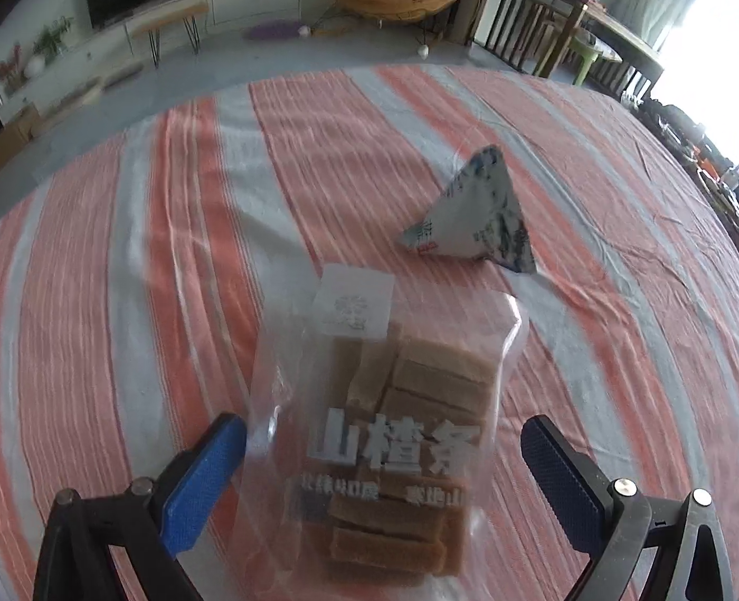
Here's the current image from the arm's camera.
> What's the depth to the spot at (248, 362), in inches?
4.7 in
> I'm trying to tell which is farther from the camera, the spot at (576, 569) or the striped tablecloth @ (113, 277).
The striped tablecloth @ (113, 277)
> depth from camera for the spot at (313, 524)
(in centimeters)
9.3 cm
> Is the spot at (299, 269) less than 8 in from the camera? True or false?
True
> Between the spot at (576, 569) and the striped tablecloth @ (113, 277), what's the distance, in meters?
0.268 m
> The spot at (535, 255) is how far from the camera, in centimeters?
16.0 cm
